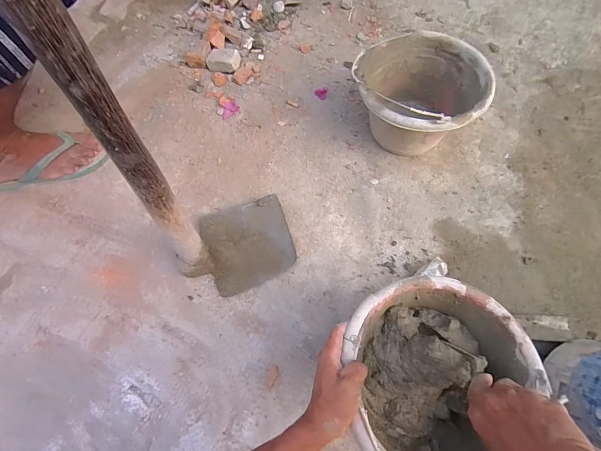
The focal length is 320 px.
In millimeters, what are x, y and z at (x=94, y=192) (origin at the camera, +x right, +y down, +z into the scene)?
(-443, -72, 680)

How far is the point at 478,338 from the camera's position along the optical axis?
458mm

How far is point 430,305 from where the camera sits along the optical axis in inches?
19.12

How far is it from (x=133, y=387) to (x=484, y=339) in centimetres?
57.7

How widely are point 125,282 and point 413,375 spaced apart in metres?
0.535

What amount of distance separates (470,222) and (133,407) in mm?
717

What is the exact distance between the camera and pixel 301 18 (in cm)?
87.4

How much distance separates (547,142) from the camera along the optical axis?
722 millimetres

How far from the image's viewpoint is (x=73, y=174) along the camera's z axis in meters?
0.679

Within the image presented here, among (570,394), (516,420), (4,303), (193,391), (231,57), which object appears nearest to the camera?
(516,420)

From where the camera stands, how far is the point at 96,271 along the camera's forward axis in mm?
624

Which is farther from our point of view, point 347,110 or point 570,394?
point 347,110

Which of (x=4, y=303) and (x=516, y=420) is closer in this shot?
(x=516, y=420)

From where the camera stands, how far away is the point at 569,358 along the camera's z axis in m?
0.469

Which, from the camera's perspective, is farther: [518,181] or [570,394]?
[518,181]

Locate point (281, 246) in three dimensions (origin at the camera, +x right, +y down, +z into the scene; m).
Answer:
(-0.036, 0.041, 0.610)

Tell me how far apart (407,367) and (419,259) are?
23.9 cm

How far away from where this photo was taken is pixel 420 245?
623 mm

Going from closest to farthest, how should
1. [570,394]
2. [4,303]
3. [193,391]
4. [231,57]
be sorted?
1. [570,394]
2. [193,391]
3. [4,303]
4. [231,57]

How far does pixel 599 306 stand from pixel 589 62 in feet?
1.973

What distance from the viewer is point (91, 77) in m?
0.233

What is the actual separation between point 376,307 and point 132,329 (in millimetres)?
448

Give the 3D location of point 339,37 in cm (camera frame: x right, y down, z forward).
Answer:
(10.6, -50.5, 84.7)
